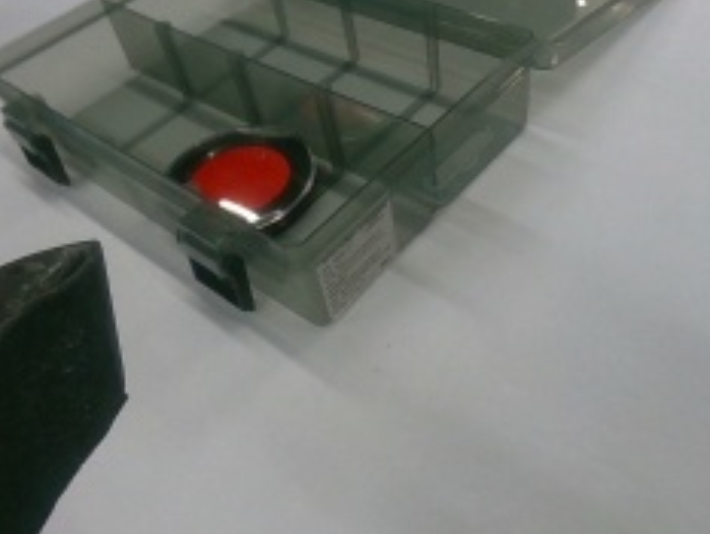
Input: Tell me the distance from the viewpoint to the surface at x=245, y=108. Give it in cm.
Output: 28.6 cm.
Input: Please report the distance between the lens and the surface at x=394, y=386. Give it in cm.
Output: 19.9 cm.
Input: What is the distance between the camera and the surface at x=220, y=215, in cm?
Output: 20.4 cm.
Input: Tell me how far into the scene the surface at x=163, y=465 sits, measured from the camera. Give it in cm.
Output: 19.6 cm.
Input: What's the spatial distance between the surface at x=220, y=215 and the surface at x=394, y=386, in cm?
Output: 7.4 cm.
